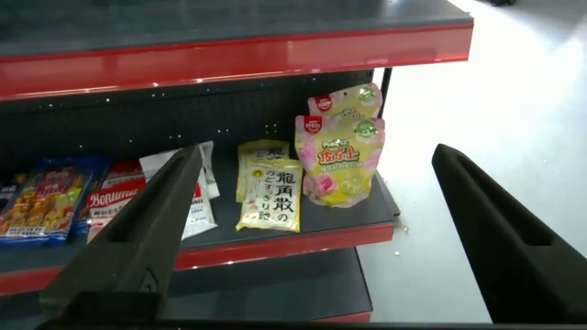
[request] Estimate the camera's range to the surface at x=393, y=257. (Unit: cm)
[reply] It's about 121.6 centimetres away.
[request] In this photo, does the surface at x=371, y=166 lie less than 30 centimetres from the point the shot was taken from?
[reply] no
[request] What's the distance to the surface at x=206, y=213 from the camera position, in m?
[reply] I'd estimate 0.649 metres.
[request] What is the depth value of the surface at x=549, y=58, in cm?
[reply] Around 212.7 centimetres.
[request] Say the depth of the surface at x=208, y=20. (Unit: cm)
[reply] Roughly 34.6 centimetres from the viewpoint.
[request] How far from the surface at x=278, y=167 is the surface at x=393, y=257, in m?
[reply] Straight line: 0.747 metres.
